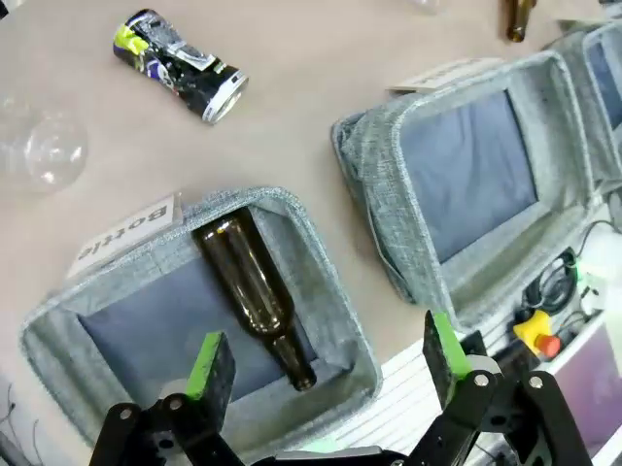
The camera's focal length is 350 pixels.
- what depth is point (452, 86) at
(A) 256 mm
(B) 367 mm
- (A)
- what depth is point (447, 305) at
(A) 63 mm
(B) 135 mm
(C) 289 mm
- (C)
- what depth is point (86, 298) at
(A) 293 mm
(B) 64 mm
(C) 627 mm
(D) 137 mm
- (A)
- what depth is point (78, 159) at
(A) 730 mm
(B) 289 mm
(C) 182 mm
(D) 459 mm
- (B)
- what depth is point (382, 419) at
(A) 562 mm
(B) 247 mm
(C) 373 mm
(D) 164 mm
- (A)
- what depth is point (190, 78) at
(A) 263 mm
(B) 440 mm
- (A)
